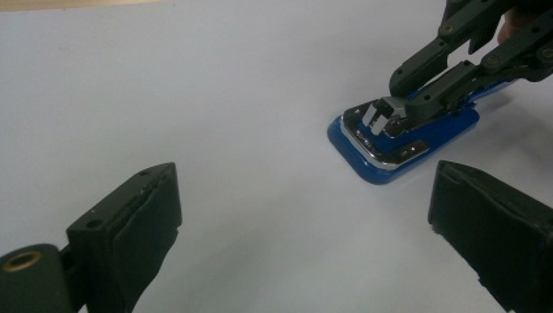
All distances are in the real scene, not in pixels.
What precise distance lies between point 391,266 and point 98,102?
0.209 m

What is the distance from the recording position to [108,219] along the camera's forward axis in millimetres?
62

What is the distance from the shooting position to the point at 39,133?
0.546 feet

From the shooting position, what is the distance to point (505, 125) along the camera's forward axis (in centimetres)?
25.3

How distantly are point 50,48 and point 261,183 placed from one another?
191mm

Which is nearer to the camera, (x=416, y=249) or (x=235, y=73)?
(x=416, y=249)

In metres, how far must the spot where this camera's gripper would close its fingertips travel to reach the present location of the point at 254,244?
0.057

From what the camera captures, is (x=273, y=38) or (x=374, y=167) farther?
(x=273, y=38)

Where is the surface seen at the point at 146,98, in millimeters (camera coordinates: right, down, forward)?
(-91, -41, 198)

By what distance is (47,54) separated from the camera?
0.207m

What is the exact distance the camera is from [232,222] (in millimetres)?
154

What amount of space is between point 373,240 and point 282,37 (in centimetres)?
20.7

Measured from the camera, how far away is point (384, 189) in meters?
0.186

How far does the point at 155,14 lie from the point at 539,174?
35.3 cm

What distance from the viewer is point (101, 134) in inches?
6.83

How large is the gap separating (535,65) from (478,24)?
0.040 meters

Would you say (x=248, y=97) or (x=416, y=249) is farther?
(x=248, y=97)

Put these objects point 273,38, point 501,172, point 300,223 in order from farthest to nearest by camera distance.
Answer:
point 273,38
point 501,172
point 300,223

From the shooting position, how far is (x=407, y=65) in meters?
0.172

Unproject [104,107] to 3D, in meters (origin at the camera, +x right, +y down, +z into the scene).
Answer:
(-0.114, -0.033, 0.186)

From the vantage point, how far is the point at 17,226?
13.4 cm

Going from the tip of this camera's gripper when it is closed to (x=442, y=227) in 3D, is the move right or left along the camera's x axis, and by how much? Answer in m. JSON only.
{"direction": "right", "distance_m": 0.041}

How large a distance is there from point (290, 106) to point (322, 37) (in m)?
0.116

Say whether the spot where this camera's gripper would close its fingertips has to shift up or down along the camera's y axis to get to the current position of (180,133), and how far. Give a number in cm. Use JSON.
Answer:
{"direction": "up", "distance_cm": 2.2}

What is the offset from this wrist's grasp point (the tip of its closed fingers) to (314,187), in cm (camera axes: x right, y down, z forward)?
(1.4, 1.2, 6.4)

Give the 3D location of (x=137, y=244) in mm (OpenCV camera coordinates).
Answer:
(-34, 21, 68)

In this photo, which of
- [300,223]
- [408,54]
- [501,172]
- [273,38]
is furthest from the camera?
[408,54]
